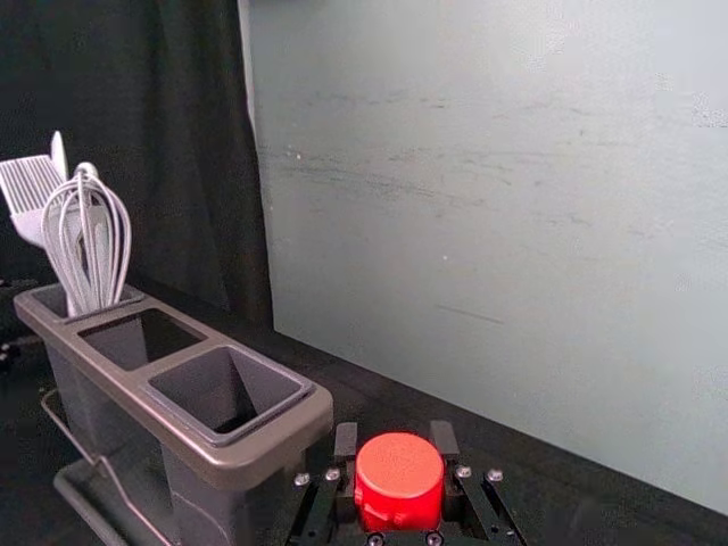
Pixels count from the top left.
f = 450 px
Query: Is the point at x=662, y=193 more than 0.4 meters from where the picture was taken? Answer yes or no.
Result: yes
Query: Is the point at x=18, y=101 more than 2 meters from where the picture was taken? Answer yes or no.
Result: no
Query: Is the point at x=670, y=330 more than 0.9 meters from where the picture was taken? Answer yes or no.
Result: no
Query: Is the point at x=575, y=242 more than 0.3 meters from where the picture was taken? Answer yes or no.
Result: yes
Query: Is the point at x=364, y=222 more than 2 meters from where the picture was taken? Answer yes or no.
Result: no
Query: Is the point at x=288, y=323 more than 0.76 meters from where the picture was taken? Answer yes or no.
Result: yes
